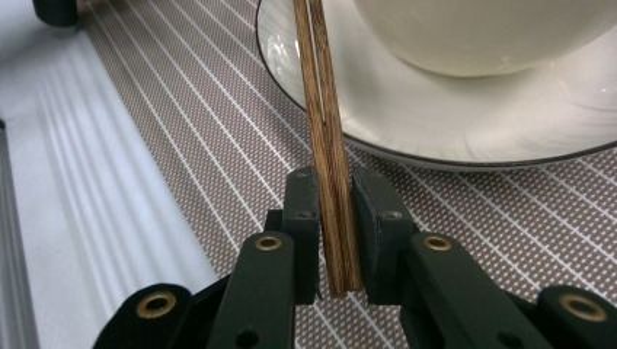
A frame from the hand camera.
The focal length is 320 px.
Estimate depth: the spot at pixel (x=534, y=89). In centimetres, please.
13

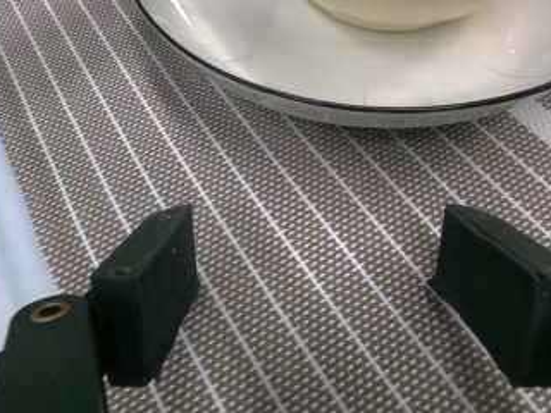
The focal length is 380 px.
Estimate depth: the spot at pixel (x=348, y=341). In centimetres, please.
10

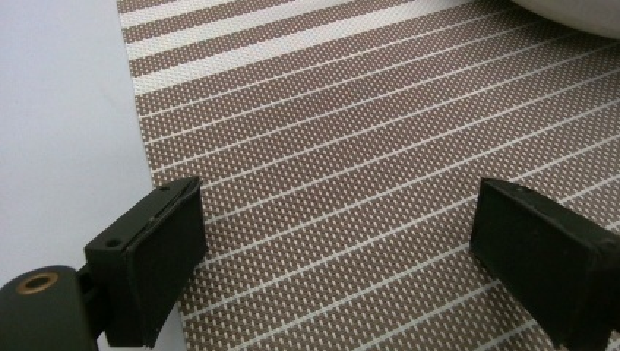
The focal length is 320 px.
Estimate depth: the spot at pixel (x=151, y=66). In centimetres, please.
14

